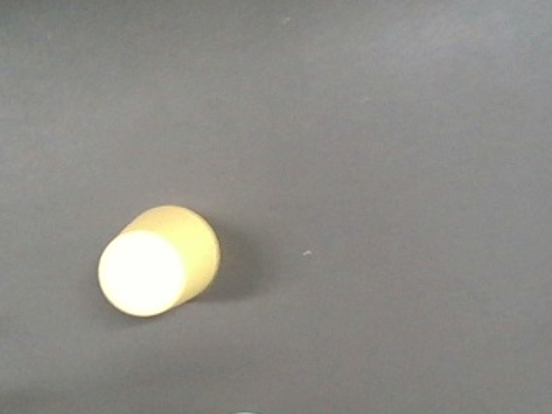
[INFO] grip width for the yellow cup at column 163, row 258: 6.3 centimetres.
